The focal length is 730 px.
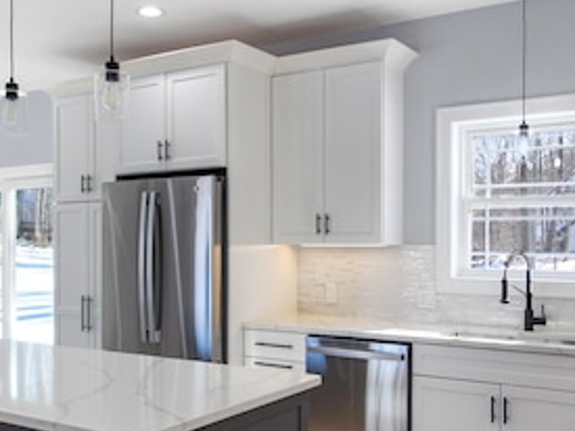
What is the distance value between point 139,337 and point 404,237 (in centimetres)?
166

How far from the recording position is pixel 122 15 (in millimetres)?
4248

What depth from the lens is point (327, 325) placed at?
3946 millimetres

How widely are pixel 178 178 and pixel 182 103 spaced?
0.47 meters

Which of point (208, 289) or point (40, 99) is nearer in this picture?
point (208, 289)

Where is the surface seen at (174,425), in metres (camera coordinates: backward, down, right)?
(-1.74, 0.52, -0.28)

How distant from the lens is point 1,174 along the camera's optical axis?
6496mm

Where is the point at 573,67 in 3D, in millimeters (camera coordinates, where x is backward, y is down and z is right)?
(-3879, -735, 1453)

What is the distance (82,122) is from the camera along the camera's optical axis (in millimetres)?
4834

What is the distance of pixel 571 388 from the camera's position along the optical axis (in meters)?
3.18

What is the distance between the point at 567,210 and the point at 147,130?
2438mm

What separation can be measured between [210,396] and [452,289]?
2331mm

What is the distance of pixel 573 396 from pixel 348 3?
2318 mm

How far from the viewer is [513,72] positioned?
4033 mm

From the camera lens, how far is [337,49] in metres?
4.17

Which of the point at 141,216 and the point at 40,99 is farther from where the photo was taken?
the point at 40,99

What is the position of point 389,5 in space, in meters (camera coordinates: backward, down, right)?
(-4.11, -1.11, 0.55)

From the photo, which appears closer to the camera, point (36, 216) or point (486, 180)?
point (486, 180)

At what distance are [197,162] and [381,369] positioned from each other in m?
1.57

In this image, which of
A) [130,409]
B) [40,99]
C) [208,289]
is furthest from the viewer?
[40,99]

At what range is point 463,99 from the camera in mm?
4148

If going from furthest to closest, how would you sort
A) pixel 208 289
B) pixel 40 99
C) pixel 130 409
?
pixel 40 99 > pixel 208 289 > pixel 130 409

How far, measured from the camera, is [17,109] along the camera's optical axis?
2.80 metres
